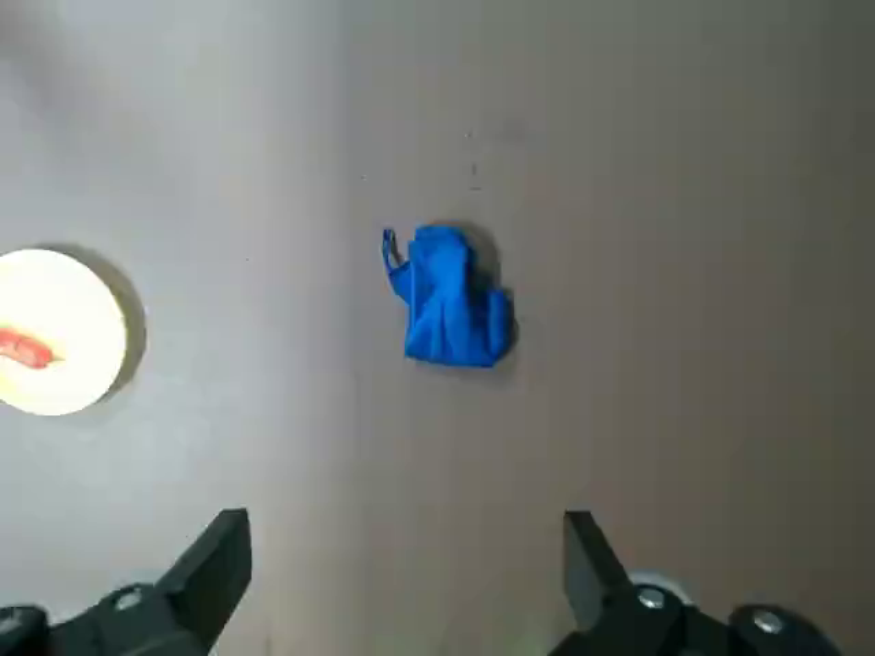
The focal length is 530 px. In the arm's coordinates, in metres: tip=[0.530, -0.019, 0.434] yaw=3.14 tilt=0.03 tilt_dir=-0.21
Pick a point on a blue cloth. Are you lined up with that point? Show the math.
Blue cloth: at (460, 317)
Going straight down, the gripper lands at: (445, 340)
Error right in the image ~ 0.015 m
Error up in the image ~ 0.024 m
Image right, in the arm's axes = (cos(yaw), sin(yaw)) = (cos(3.14), sin(3.14)) = (-1.000, 0.002)
Image up, in the arm's axes = (-sin(yaw), cos(yaw)) = (-0.002, -1.000)
Move = error right * image right + error up * image up = 0.015 * (-1.000, 0.002) + 0.024 * (-0.002, -1.000) = (-0.015, -0.024) m
Target = tip + move = (0.530, -0.019) + (-0.015, -0.024) = (0.515, -0.043) m
Distance to move = sqrt((-0.015)**2 + (-0.024)**2) = 0.028 m
Lined up (within 0.02 m)? 0.028 >= 0.02, so no
